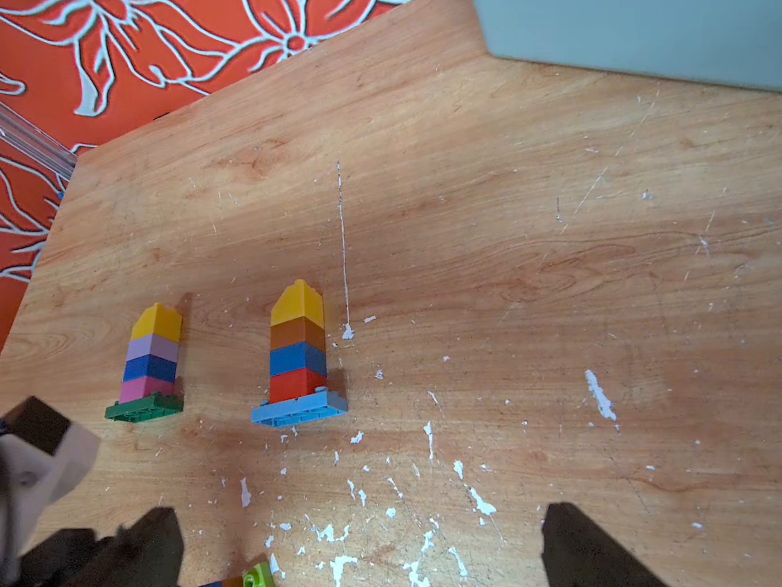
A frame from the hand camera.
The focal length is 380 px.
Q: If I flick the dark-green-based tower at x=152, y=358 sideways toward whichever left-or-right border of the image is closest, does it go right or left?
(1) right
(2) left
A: 2
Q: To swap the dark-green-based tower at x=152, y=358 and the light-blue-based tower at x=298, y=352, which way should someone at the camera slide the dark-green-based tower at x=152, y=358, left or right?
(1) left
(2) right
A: 2
